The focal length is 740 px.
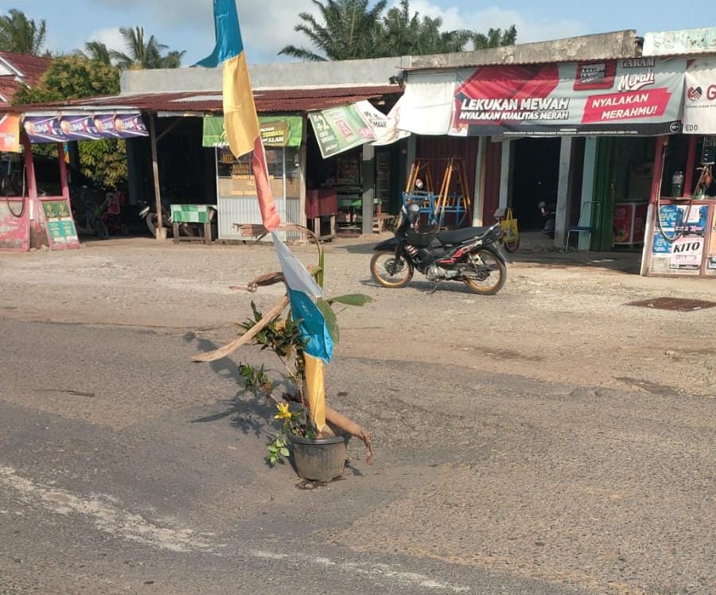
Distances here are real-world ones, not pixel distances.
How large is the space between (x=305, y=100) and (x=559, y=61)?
7.38 m

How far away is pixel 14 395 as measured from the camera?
6109 mm

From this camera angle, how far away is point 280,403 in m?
5.06

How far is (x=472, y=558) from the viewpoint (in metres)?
3.64

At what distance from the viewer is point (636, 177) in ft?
51.5

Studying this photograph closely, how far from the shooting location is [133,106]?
17719 millimetres

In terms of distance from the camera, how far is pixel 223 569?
3.56 meters

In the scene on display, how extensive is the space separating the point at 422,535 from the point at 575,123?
384 inches

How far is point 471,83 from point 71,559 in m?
11.2

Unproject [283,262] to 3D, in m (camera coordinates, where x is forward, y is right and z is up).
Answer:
(4.18, -0.42, 0.19)

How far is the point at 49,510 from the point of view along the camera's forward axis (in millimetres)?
4203

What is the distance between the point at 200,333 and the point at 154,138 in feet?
36.3

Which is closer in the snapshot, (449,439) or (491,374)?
(449,439)

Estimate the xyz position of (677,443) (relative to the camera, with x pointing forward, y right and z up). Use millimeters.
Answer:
(5043, 2163, -988)

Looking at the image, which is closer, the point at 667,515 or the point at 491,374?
the point at 667,515

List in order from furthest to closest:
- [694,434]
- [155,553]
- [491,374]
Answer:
[491,374] > [694,434] > [155,553]

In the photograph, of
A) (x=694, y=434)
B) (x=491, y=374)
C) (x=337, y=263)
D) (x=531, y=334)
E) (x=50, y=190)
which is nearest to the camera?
(x=694, y=434)

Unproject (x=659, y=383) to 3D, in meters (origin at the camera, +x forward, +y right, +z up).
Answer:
(6.44, 2.60, -0.75)

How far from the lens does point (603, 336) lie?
26.7ft

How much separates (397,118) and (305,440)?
10238mm

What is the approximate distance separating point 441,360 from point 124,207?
53.5 feet

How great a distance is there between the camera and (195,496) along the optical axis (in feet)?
14.6

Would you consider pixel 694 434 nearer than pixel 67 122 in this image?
Yes
